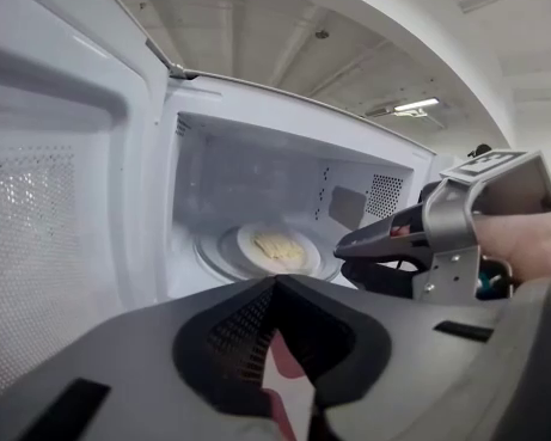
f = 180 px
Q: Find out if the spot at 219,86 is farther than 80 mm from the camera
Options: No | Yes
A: Yes
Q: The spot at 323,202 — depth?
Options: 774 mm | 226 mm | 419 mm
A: 419 mm
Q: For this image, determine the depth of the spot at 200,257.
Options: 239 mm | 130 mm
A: 239 mm
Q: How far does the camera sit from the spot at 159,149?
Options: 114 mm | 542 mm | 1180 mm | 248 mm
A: 114 mm
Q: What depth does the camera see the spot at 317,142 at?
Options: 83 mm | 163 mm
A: 163 mm
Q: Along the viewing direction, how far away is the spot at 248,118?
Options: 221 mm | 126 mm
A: 126 mm
